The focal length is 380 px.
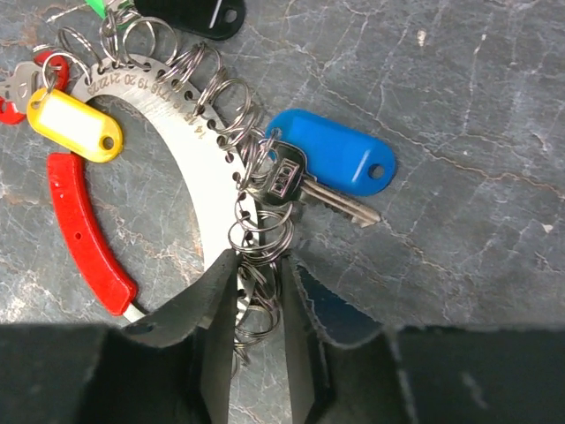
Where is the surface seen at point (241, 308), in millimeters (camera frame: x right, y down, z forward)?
(-17, 39, 154)

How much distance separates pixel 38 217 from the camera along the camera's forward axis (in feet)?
0.599

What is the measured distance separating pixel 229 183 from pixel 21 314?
133mm

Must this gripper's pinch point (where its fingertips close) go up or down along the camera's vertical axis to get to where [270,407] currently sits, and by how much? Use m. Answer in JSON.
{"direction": "down", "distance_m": 0.064}

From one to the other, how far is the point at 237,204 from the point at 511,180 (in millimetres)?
100

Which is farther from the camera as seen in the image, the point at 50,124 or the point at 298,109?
the point at 50,124

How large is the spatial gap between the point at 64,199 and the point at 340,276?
129mm

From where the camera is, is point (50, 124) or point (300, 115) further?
point (50, 124)

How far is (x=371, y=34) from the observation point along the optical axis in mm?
145

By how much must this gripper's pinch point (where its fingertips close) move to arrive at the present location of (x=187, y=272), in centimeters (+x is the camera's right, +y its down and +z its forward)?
(-3.2, 0.9, 1.5)

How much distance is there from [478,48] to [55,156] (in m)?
0.181

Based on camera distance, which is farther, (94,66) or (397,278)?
(94,66)

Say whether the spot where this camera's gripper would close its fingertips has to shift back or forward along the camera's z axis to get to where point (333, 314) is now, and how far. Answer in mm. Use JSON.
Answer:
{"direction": "back", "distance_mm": 66}

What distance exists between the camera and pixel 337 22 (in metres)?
0.147

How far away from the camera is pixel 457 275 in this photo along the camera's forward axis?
0.460ft

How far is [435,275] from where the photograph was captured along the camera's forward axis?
142 mm

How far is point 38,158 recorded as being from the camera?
0.182 metres

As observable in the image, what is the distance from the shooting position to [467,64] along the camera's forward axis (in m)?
0.138

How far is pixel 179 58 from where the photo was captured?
0.526 feet

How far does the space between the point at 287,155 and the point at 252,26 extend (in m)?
0.059

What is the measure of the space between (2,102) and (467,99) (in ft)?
0.701

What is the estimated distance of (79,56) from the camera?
17.5cm

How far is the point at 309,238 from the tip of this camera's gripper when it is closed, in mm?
21

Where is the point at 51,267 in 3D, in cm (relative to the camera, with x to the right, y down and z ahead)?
(-11.4, 2.7, 18.2)

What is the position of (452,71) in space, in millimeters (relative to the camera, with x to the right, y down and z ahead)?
(60, -50, 139)
